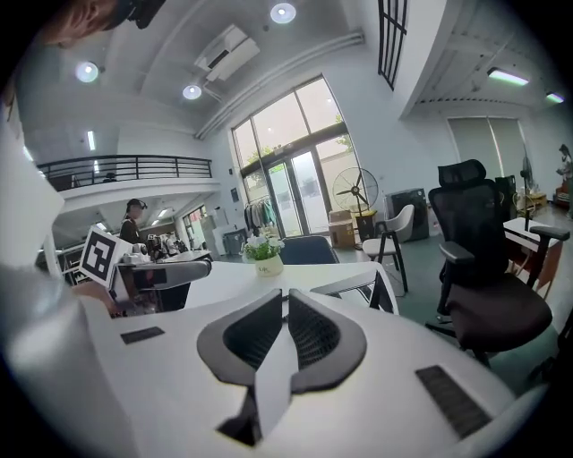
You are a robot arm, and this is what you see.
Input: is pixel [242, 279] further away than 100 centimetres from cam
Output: no
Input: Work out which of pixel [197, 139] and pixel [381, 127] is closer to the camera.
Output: pixel [381, 127]
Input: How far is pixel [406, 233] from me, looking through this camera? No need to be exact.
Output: 95 centimetres
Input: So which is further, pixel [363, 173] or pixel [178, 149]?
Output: pixel [178, 149]
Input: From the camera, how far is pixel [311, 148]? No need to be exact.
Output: 324 centimetres
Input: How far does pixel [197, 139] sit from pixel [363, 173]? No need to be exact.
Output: 565 centimetres
